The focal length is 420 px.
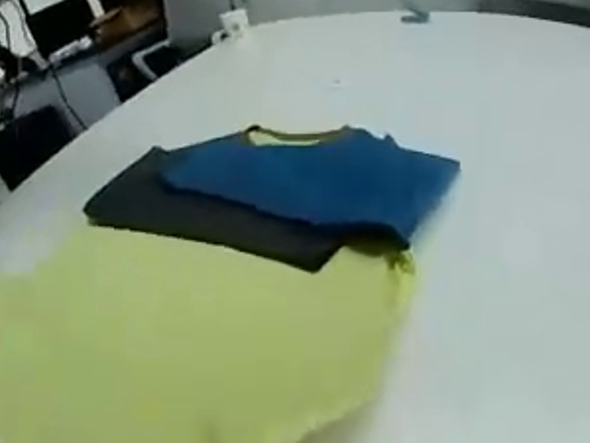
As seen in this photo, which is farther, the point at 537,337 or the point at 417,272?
the point at 417,272

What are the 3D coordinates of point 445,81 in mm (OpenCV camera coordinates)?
(224, -207, 559)

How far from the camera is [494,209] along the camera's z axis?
0.323 metres

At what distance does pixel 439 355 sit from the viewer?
0.229 meters

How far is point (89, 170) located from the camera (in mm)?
575

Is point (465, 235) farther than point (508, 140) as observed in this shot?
No

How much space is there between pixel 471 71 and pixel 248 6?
2356mm

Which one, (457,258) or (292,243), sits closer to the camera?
(457,258)

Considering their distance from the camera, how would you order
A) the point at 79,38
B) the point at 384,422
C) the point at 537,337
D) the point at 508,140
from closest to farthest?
the point at 384,422 < the point at 537,337 < the point at 508,140 < the point at 79,38

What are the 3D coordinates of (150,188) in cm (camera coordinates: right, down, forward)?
(-15.9, -4.0, 44.5)

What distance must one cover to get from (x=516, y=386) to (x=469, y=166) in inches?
9.14

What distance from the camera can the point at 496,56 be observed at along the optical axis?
0.633 metres

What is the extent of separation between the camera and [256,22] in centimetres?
259.1

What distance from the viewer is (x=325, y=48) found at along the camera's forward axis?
80.5 cm

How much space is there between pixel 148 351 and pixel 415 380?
0.168m

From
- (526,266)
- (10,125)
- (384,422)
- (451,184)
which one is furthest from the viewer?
(10,125)

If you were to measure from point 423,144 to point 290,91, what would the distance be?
27.5 cm

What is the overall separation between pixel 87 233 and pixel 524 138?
1.605 ft

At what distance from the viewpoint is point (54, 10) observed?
244.6 cm

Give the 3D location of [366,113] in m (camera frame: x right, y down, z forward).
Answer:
(0.093, -0.136, 0.508)

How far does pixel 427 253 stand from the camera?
30.0cm

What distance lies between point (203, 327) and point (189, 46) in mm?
2352

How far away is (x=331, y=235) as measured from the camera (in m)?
0.326
